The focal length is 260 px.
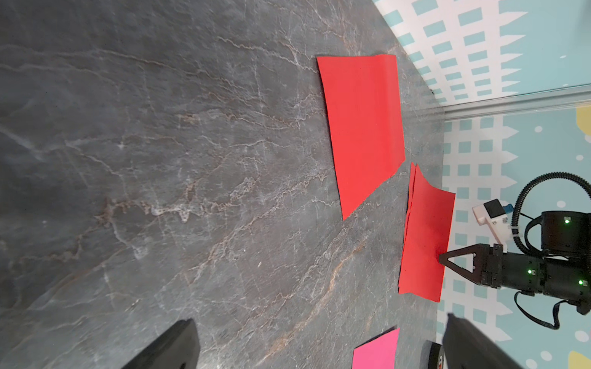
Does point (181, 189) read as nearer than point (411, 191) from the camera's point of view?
Yes

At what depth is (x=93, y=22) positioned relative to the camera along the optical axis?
11.3 centimetres

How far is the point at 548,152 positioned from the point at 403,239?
475mm

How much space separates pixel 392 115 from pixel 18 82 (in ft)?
1.156

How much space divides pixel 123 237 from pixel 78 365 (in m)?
0.049

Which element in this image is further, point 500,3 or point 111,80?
point 500,3

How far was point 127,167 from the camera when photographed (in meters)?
0.122

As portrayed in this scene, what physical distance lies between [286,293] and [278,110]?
0.431 ft

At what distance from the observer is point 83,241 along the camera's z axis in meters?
0.110

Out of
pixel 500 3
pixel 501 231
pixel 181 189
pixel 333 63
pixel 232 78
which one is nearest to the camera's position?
pixel 181 189

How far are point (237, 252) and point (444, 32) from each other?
464 mm

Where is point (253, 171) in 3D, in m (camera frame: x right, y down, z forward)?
(-0.027, -0.008, 0.175)

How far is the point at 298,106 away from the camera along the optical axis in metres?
0.208

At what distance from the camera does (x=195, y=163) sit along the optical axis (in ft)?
0.475

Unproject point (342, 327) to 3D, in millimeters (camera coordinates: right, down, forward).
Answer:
(51, 143, 264)

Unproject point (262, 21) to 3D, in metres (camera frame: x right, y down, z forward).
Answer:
(-0.021, -0.104, 0.179)

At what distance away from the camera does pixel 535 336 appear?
54.3 centimetres

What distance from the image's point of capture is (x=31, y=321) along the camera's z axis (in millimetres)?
99

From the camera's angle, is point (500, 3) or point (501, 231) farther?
point (501, 231)

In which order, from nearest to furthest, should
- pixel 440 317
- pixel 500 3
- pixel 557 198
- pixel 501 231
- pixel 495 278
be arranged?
pixel 500 3 → pixel 495 278 → pixel 501 231 → pixel 557 198 → pixel 440 317

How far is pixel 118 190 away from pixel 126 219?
13 mm

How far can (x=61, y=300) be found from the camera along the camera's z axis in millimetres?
105

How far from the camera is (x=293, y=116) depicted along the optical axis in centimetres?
20.3
